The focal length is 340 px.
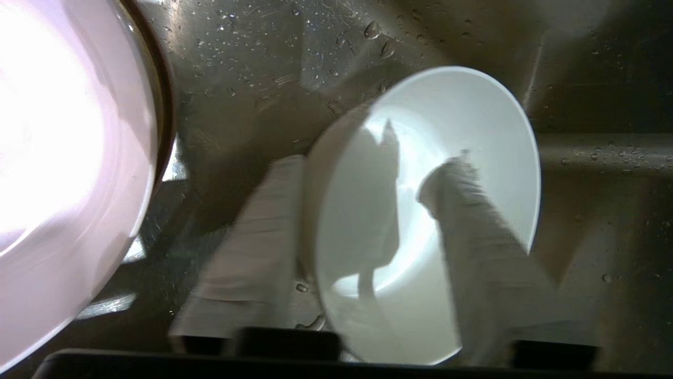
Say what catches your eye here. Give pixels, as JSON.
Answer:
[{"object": "white bowl", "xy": [446, 120]}, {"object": "pink bowl", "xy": [62, 158]}]

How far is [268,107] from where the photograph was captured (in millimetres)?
155

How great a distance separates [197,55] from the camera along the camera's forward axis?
13.5 centimetres

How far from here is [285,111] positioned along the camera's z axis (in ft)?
0.520
